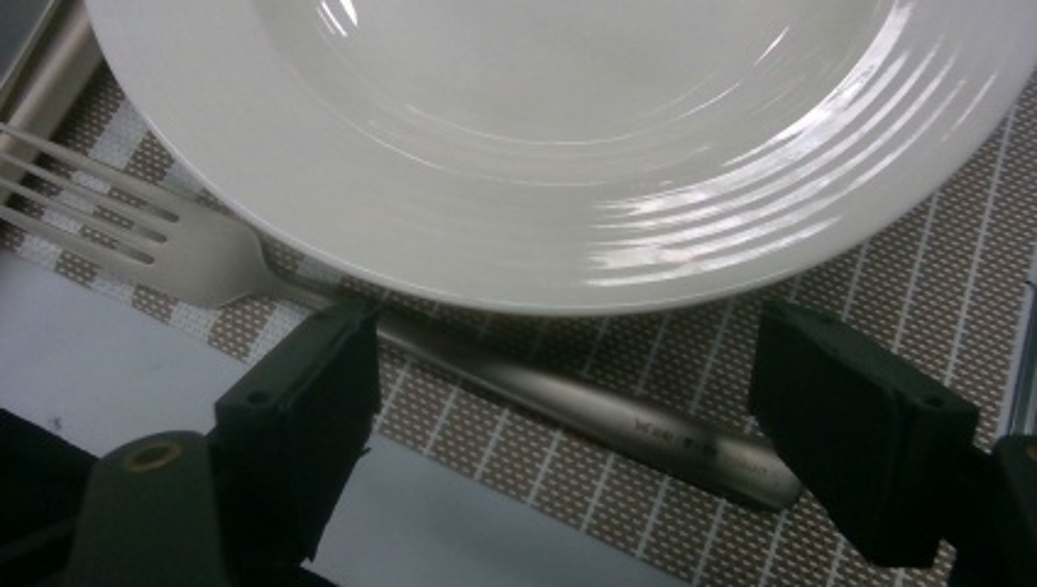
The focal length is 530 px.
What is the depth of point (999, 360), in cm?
13.0
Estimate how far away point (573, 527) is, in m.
0.116
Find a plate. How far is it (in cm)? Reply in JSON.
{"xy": [551, 147], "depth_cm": 12.2}
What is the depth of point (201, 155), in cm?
10.0
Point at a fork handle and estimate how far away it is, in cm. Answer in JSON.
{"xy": [575, 407], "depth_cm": 11.6}
